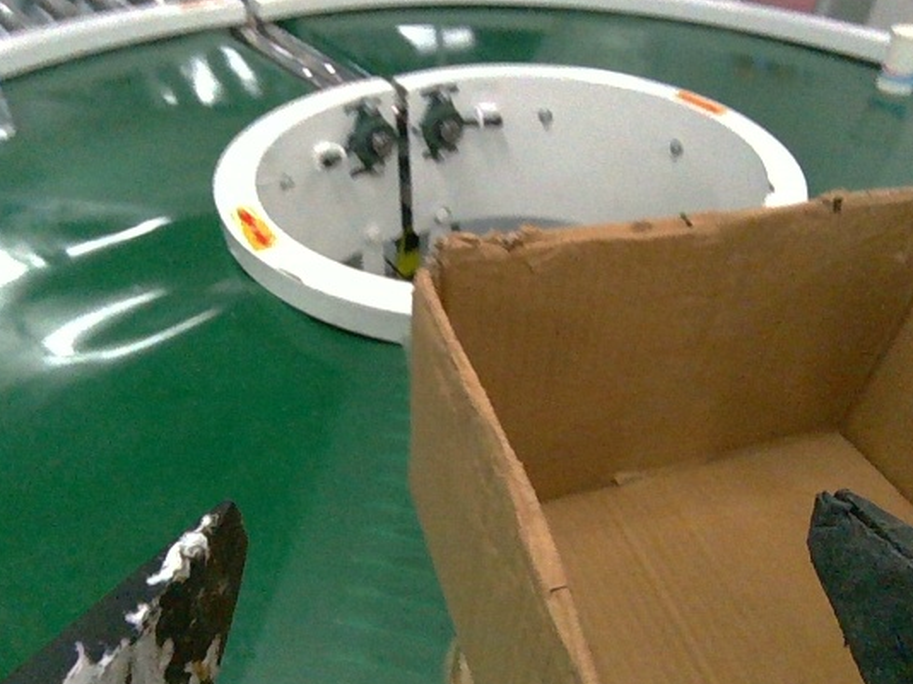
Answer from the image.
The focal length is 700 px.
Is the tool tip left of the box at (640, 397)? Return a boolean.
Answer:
True
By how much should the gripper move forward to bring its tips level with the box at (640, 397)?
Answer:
Around 270 mm.
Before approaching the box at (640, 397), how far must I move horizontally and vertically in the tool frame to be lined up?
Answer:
Right by 89 mm and down by 155 mm.
